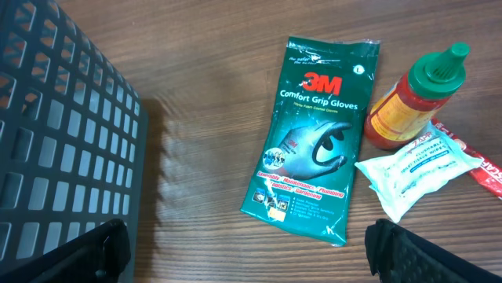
(1) The bottle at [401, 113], relative to the gripper: left side or right side? Tell me briefly.
Solution: The bottle? right.
(2) The white packet, relative to the gripper: left side or right side? Tell me briefly.
Solution: The white packet? right.
(3) The green ribbed lid, relative to the gripper: left side or right side? Tell me briefly.
Solution: The green ribbed lid? right.
(4) What is the remaining forward travel for the fingers to reach the green ribbed lid? Tell me briefly.
Solution: Something like 14.5 centimeters.
(5) How far must the jaws travel forward to reach the level of the white packet? Tell me briefly.
Solution: Approx. 18.6 centimeters.
(6) How far away along the pointing direction is the bottle from the gripper fingertips? Tell me briefly.
Solution: Roughly 17.6 centimeters.
